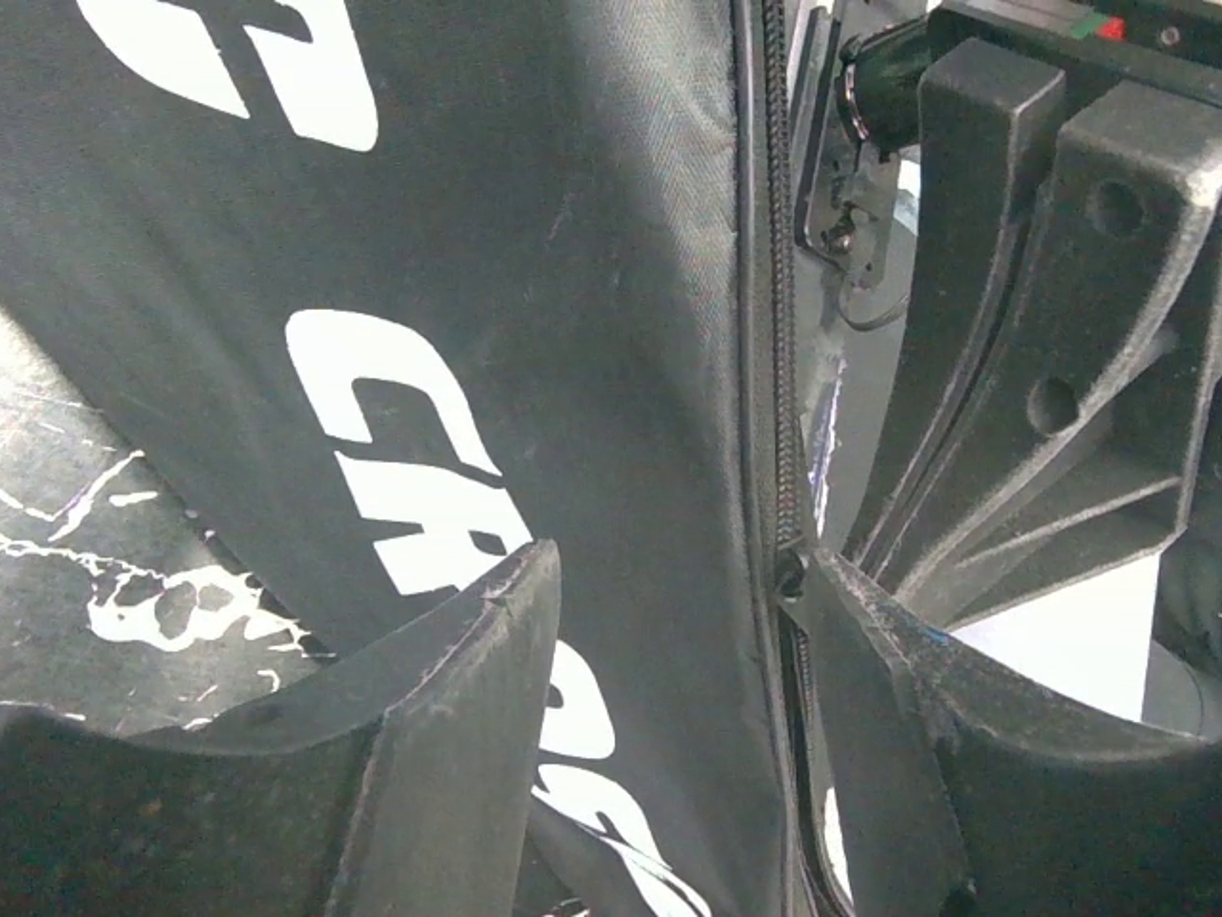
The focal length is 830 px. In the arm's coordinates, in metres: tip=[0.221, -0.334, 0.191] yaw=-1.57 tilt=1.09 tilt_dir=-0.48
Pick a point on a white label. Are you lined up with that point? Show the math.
White label: at (327, 104)
Where the gripper would land if lowered straight down: (439, 535)
Error right in the image ≈ -0.044 m
Error up in the image ≈ 0.090 m
Image right, in the arm's axes = (cos(yaw), sin(yaw)) = (cos(-1.57), sin(-1.57)) = (0.001, -1.000)
Image up, in the arm's axes = (-sin(yaw), cos(yaw)) = (1.000, 0.001)
Move = error right × image right + error up × image up = -0.044 × (0.001, -1.000) + 0.090 × (1.000, 0.001) = (0.090, 0.044) m
Goal = tip + move = (0.221, -0.334) + (0.090, 0.044) = (0.311, -0.290) m
Length of the move = √(0.090² + 0.044²) = 0.100 m
Lined up (within 0.02 m)? 0.100 ≥ 0.02, so no
